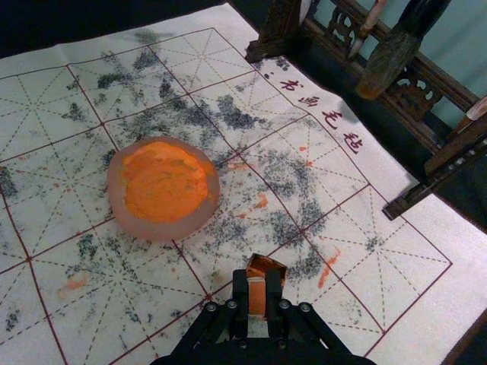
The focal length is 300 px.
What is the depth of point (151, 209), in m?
0.244
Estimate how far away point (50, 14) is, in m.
0.376
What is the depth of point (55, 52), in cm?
34.2
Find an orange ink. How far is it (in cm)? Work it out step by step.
Location: (166, 188)
Edge pixels: (122, 174), (208, 192)
Apparent size = sqrt((208 - 122)^2 + (192 - 174)^2) = 88 px
Real size: about 7.6 cm
Depth = focal length * real size / apparent size = 300 * 7.6 / 88 = 25.9 cm
